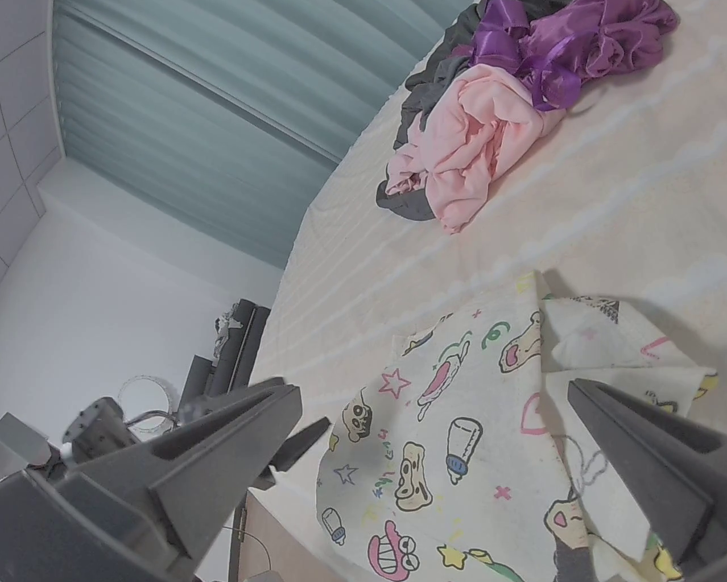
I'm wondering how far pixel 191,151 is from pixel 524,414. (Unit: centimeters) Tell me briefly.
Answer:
Pixel 191,151 lies at a distance from pixel 524,414 of about 249 centimeters.
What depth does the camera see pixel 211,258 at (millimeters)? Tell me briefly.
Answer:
Pixel 211,258 sits 2812 millimeters from the camera.
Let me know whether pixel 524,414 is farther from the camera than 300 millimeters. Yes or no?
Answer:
No.
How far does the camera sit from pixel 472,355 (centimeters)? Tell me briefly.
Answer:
The camera is separated from pixel 472,355 by 18 centimeters.
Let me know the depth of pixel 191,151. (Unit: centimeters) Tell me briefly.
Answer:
The camera sees pixel 191,151 at a depth of 192 centimeters.
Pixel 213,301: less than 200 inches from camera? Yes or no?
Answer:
Yes.
